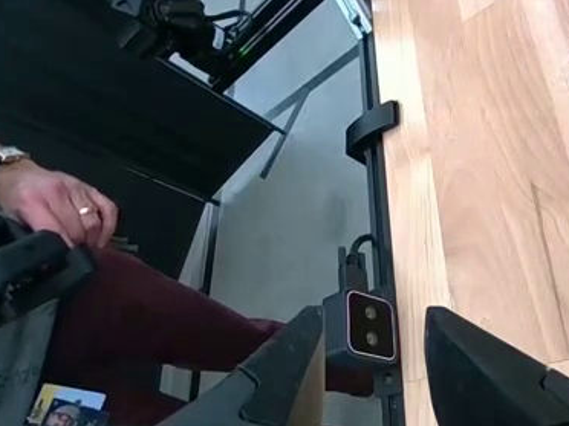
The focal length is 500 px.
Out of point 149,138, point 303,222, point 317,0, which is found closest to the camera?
point 317,0

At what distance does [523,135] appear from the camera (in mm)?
318

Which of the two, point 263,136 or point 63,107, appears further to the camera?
point 263,136

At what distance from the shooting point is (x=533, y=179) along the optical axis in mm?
301

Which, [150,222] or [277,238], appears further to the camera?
[150,222]

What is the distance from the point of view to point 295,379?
6.9 cm

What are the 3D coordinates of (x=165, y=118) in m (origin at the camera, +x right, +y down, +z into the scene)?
(-0.481, -0.386, 2.103)

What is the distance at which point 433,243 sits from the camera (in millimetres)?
344

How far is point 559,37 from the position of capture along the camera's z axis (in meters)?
0.323

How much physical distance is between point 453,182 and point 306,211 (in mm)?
1532

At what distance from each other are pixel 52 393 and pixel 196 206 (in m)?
1.863

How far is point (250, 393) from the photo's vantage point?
65mm

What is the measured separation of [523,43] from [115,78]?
1.782m

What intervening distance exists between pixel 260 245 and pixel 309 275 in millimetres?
385

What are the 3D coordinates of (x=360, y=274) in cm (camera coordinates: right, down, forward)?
(5.5, 4.4, 35.3)

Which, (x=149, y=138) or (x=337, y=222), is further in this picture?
(x=149, y=138)

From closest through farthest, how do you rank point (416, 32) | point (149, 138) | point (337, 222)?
point (416, 32)
point (337, 222)
point (149, 138)

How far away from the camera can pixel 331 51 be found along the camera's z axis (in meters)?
2.165

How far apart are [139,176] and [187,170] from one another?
8.38 inches

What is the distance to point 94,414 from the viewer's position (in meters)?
0.722

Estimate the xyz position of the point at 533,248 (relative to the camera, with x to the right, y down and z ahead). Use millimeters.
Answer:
(149, 21, 285)

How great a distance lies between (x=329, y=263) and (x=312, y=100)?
0.803 metres

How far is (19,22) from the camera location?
5.476ft
